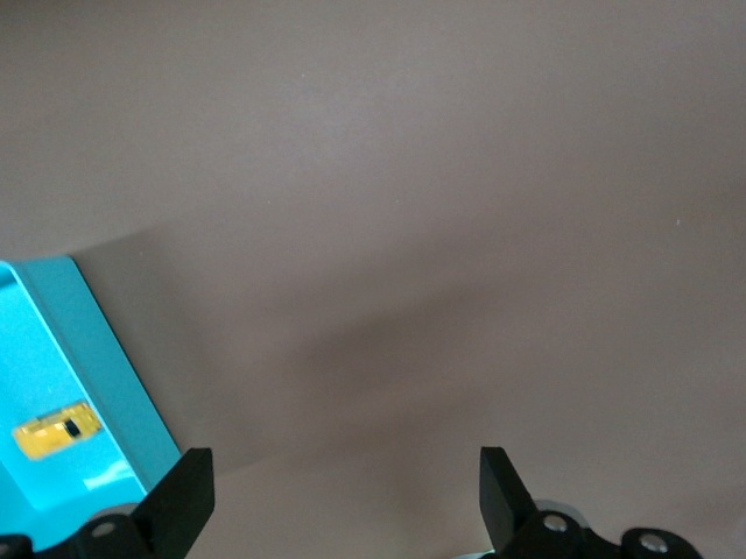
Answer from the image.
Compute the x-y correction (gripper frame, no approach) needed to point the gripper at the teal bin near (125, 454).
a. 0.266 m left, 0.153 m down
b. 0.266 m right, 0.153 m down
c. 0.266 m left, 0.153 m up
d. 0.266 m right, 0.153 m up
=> a
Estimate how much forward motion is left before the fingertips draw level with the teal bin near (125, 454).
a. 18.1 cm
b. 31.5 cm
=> b
